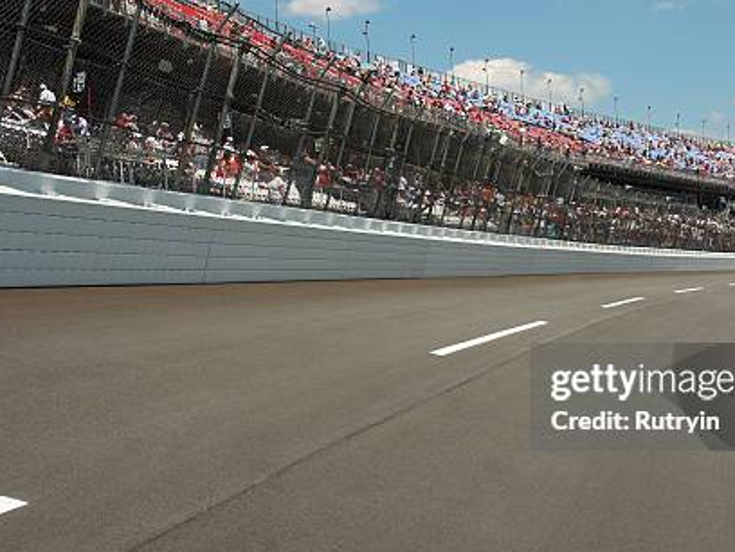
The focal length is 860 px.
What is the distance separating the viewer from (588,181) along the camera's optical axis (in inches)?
1549

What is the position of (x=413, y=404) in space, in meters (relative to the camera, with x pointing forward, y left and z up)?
(6.60, -0.35, -0.99)

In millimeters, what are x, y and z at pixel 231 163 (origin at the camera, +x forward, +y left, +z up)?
(15813, 2450, 2041)

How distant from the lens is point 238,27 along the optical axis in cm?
2230

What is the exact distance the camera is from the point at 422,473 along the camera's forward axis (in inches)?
190

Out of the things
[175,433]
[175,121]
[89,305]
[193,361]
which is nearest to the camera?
[175,433]

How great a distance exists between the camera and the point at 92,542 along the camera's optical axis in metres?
3.46

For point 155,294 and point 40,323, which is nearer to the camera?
point 40,323

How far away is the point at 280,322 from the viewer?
10553 mm

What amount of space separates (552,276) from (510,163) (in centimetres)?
474

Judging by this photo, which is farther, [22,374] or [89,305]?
[89,305]

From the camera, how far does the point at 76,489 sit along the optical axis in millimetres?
4040

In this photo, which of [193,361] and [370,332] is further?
[370,332]

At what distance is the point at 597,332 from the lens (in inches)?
490

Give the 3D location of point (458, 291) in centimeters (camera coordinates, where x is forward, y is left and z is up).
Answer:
(1845, -196, -33)

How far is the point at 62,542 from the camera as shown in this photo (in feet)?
11.3

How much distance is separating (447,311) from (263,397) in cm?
778

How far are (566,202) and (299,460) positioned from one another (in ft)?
104

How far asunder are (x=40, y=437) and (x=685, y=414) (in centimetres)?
529

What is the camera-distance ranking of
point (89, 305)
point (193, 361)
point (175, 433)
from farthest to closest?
point (89, 305) → point (193, 361) → point (175, 433)

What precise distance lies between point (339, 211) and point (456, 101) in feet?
190

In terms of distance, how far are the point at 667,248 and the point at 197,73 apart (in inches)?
1310

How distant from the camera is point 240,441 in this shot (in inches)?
202
